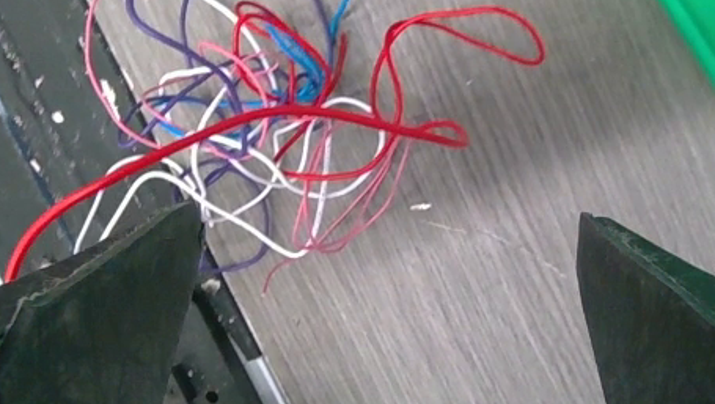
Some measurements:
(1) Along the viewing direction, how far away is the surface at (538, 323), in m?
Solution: About 0.281 metres.
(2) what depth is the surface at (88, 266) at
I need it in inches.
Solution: About 4.2 inches.
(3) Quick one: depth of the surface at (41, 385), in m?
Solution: About 0.090 metres.
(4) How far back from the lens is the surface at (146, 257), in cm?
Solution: About 12.4 centimetres.
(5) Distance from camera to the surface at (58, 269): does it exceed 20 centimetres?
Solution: No.
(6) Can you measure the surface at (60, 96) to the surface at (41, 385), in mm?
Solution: About 242 millimetres.
